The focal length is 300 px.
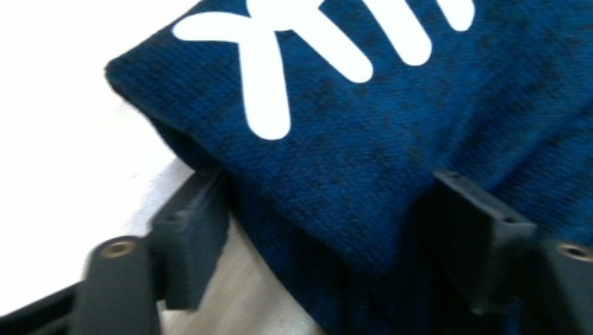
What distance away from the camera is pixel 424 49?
96mm

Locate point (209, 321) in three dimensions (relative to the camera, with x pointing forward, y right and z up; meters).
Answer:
(0.098, -0.029, -0.050)

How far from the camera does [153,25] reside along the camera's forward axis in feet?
0.394

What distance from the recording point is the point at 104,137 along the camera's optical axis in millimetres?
106

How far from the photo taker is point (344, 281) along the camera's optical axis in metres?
0.089

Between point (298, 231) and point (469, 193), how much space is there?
0.152 ft

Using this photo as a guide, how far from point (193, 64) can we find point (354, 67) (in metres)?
0.044

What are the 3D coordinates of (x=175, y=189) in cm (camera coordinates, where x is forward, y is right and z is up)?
(10.6, -4.2, -0.7)

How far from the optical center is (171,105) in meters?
0.073

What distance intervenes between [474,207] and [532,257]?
0.047 feet

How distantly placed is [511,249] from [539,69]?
2.77 inches

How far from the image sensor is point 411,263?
8.9 centimetres

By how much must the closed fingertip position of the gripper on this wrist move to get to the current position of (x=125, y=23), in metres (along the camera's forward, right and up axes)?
(0.005, -0.077, 0.064)

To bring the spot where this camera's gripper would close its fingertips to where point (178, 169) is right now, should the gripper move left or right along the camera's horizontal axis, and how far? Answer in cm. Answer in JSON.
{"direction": "left", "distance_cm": 5.2}

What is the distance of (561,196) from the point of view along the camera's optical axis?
97mm

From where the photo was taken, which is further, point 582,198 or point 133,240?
point 582,198

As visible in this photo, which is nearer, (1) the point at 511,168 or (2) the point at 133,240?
(2) the point at 133,240

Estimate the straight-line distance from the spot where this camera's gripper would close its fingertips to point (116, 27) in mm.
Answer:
101

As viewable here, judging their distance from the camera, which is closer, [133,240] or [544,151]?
[133,240]

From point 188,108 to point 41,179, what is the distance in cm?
6.6

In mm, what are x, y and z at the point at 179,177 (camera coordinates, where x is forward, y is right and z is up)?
(107, -41, -4)

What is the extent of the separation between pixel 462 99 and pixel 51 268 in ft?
0.462

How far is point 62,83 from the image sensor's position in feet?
0.354

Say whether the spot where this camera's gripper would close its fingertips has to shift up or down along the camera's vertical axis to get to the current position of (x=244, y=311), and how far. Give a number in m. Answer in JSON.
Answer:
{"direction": "down", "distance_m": 0.041}

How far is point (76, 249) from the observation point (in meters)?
0.096
